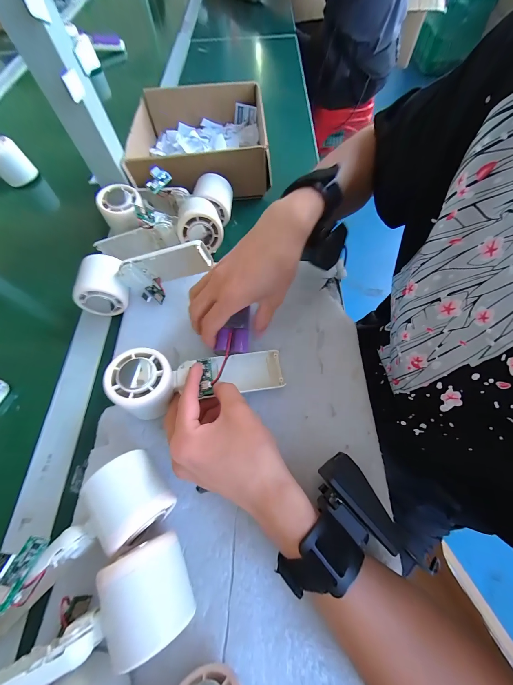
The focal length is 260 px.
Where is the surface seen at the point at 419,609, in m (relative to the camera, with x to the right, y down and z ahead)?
(0.105, 0.172, 0.165)

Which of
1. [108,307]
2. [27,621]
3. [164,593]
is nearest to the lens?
[164,593]

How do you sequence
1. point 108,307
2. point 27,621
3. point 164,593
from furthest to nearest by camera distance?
point 108,307
point 27,621
point 164,593

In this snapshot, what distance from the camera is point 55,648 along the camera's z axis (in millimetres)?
155

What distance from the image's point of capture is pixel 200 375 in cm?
23.7

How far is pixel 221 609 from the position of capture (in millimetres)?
198

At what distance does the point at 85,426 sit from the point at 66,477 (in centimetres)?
4.9

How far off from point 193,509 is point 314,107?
1383 millimetres

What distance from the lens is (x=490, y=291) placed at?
0.20 meters

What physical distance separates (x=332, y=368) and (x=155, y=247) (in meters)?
0.28

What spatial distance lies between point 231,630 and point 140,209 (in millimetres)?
411

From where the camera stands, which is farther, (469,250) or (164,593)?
(469,250)

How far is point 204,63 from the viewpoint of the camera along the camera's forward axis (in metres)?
0.70

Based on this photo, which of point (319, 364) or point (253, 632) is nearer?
point (253, 632)

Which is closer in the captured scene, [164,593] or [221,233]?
[164,593]

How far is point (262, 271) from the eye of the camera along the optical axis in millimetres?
227

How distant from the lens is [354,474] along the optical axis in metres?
0.21

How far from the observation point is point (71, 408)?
28.1 centimetres

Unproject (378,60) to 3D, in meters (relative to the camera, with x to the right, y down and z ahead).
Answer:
(0.448, -1.033, 0.938)

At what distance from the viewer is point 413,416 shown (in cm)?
27.5

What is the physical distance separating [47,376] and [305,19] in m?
1.68

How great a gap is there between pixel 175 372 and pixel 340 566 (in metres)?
0.20

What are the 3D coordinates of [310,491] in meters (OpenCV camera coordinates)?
(0.048, 0.134, 0.231)
